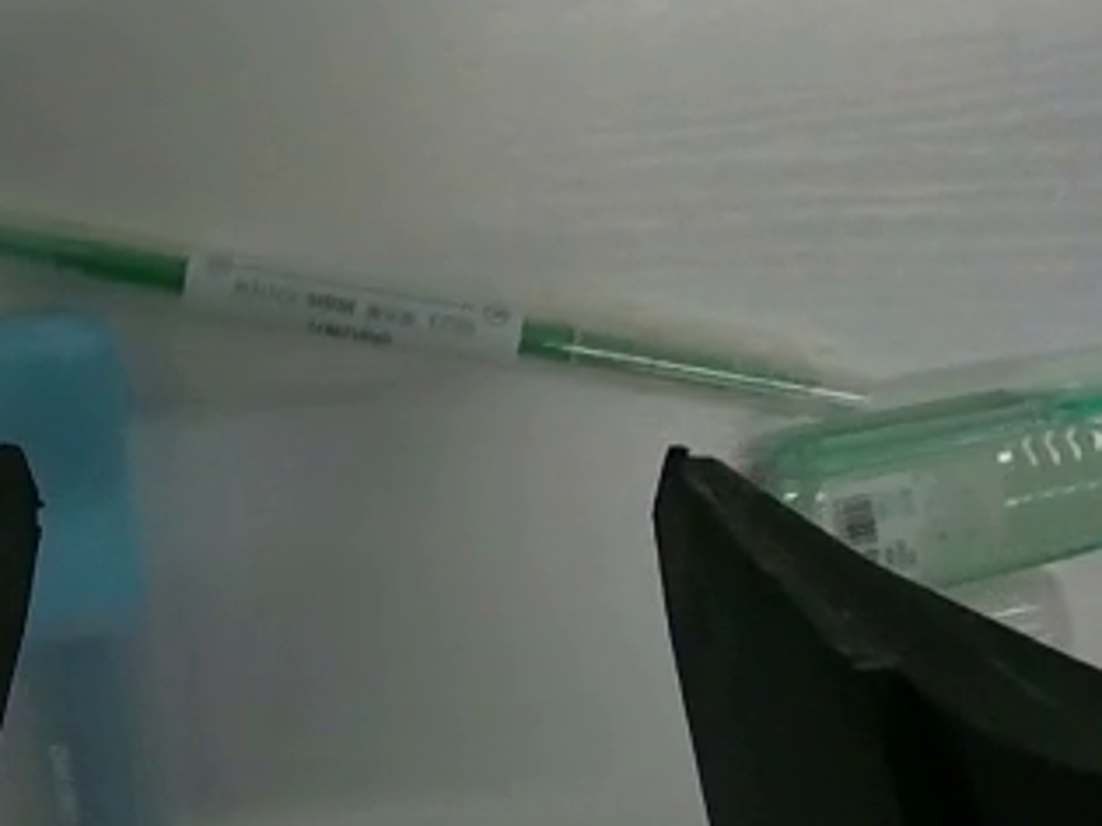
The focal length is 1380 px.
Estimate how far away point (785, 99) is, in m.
0.20
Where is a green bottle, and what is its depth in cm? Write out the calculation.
Location: (1012, 467)
Edge pixels: (1027, 365), (1075, 555)
Apparent size = sqrt((1075 - 1027)^2 + (555 - 365)^2) = 196 px
Physical size ≈ 2.9 cm
Distance = focal length * physical size / apparent size = 1380 * 2.9 / 196 = 20.4 cm
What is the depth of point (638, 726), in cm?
21.7
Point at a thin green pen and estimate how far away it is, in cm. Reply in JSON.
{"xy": [292, 295], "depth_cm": 20.0}
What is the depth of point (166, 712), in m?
0.21
